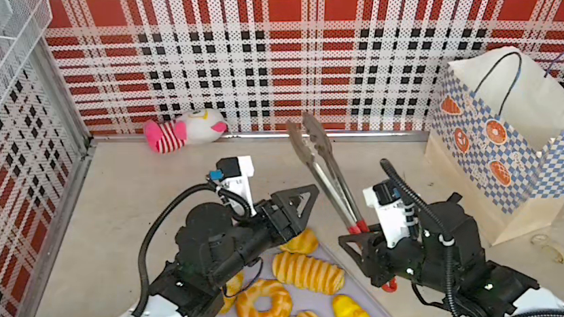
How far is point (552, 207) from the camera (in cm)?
100.4
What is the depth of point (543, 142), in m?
0.849
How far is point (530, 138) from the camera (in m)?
0.852
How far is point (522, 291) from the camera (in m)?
0.576
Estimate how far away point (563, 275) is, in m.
0.992
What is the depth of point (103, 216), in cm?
108.2
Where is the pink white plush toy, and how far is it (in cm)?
(194, 126), 116.0 cm
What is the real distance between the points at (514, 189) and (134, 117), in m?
0.884
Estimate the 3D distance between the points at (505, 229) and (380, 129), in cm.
41.5
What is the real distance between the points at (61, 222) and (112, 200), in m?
0.126
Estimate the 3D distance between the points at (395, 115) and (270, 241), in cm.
67.7
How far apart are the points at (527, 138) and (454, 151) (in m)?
0.207
